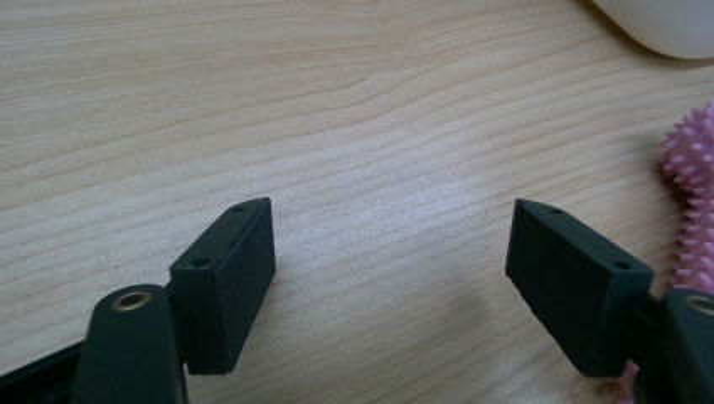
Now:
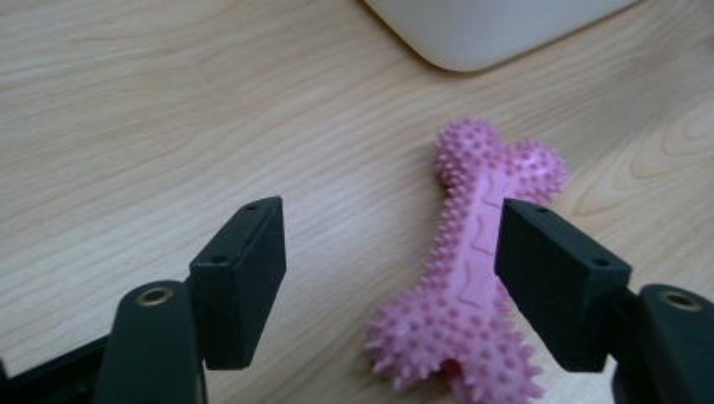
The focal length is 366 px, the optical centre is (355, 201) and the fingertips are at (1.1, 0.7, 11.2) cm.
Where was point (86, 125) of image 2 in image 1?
[250, 43]
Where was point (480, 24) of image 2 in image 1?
out of view
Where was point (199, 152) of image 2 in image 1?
[374, 93]
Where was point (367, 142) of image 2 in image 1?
[569, 118]
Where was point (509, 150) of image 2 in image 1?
out of view
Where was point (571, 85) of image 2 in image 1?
out of view
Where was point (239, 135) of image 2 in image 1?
[419, 84]
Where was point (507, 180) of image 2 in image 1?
out of view
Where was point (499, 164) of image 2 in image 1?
out of view
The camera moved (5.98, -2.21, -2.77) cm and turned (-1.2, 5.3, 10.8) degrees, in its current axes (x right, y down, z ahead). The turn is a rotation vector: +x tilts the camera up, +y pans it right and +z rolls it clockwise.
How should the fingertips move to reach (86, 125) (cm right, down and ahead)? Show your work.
In image 1: (250, 43)
Lens distortion: small
Without the rotation = (250, 43) rotated by (1.2, -5.3, -10.8) degrees = (181, 55)
Shift in x = 181 − 86 = 95 px
Pixels from centre = 181 − 355 = -174 px
Depth = (focal length × move right − pixels from centre × move ahead) ÷ shift = (366 × 5.98 − (-174) × (-2.77)) ÷ 95 = (2188.68 − 481.98) ÷ 95 = 1706.7 ÷ 95 = 18.0 cm
Right of the camera ≈ -13.4 cm
Down from the camera ≈ -3.8 cm
From the fingertips = (right, down, depth) − fingertips = (-13.4, -3.8, 18.0) − (1.1, 0.7, 11.2) = (-14.5, -4.5, 6.8) cm
Between the fingers? no
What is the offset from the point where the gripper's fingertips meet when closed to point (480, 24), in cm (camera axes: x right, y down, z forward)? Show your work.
In image 1: out of view, so can't triangulate
Depth ≈ 17.9 cm
Right of the camera ≈ 6.2 cm
Down from the camera ≈ -8.8 cm
From the fingertips = (right, down, depth) − fingertips = (6.2, -8.8, 17.9) − (1.1, 0.7, 11.2) = (5.1, -9.5, 6.7) cm
Between the fingers? no
